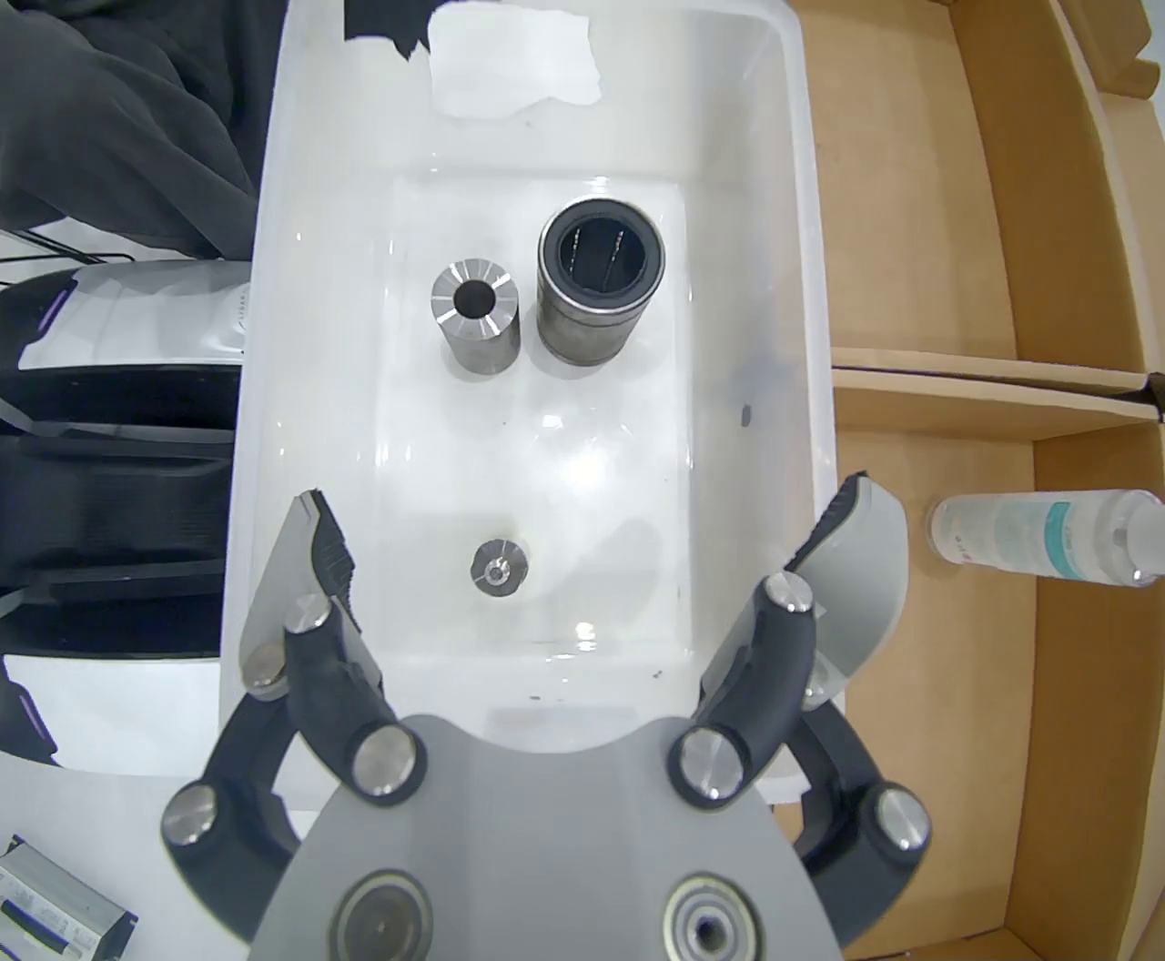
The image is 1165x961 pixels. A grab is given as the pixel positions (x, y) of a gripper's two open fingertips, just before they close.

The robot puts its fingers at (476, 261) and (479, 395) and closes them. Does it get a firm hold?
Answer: Yes

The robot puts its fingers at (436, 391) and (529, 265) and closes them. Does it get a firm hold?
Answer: No

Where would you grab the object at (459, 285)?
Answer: [[482, 251], [484, 405]]

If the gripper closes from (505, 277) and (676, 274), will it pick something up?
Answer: Yes

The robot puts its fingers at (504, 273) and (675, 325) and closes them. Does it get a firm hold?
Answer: Yes

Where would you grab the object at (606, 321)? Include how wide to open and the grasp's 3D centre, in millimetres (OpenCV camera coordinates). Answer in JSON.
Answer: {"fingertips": [[523, 230], [665, 345]], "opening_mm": 86, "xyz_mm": [11, -82, 204]}

